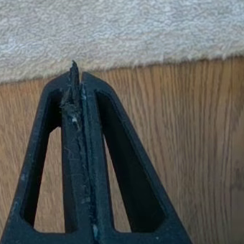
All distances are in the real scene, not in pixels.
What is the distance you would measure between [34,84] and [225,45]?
186 mm

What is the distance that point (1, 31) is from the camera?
42.8cm

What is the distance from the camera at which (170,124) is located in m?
0.51

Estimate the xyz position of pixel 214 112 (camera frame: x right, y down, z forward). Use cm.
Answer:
(9.3, -0.9, 50.7)

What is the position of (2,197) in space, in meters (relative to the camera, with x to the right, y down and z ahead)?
(-0.136, 0.086, 0.515)

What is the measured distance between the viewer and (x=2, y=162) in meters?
0.50

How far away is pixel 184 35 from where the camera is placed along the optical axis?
1.464 feet

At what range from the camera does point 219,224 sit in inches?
22.30

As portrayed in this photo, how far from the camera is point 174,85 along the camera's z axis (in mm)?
488

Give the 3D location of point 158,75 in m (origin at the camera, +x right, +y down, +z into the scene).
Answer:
(0.035, -0.047, 0.480)

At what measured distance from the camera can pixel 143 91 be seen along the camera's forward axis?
0.48 m

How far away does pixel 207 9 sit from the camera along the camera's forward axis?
0.44m

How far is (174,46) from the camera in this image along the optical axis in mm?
450
